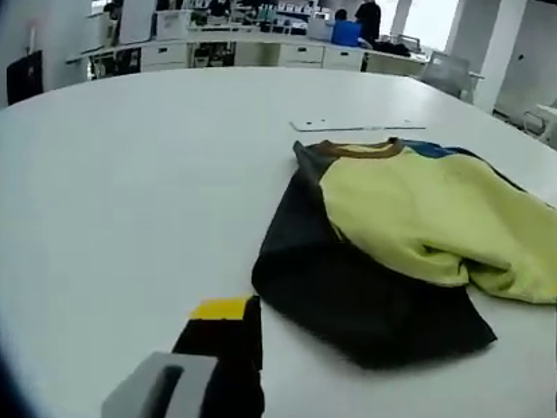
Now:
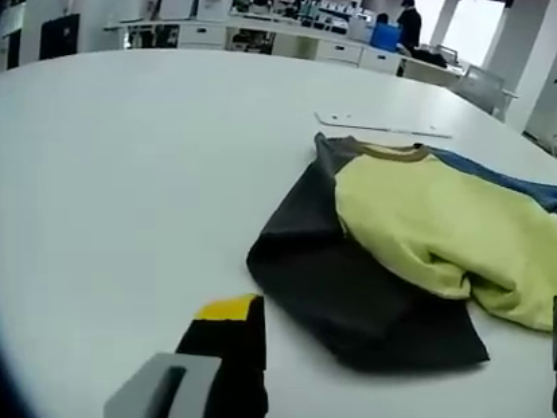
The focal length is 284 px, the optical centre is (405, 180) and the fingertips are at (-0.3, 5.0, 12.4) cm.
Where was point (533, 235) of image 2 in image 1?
[519, 215]
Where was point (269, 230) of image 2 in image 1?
[267, 247]
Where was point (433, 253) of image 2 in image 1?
[427, 245]
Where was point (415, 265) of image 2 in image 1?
[411, 259]
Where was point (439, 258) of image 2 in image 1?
[433, 249]
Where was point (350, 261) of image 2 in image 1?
[348, 264]
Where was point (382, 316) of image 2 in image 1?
[387, 314]
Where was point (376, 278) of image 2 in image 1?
[375, 277]
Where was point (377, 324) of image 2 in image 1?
[384, 321]
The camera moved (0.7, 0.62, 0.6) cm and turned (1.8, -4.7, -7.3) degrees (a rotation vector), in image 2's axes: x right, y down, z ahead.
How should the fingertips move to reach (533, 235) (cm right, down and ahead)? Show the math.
Same point in image 1: (519, 215)
Lens distortion: too large to triangulate
Estimated depth: about 32.6 cm
Right of the camera: about 16.0 cm
Down from the camera: about 7.0 cm
Offset = (right, down, depth) - fingertips = (16.0, 7.0, 32.6) - (-0.3, 5.0, 12.4) = (16.3, 2.0, 20.2) cm
If I closed now, would that point be between the fingertips? no
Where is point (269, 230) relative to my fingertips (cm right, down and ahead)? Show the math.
Same point in image 1: (267, 247)
Lens distortion: too large to triangulate
Estimated depth: about 19.8 cm
Right of the camera: about -10.5 cm
Down from the camera: about 3.9 cm
Offset = (right, down, depth) - fingertips = (-10.5, 3.9, 19.8) - (-0.3, 5.0, 12.4) = (-10.2, -1.1, 7.4) cm
If I closed now, would that point be between the fingertips? no
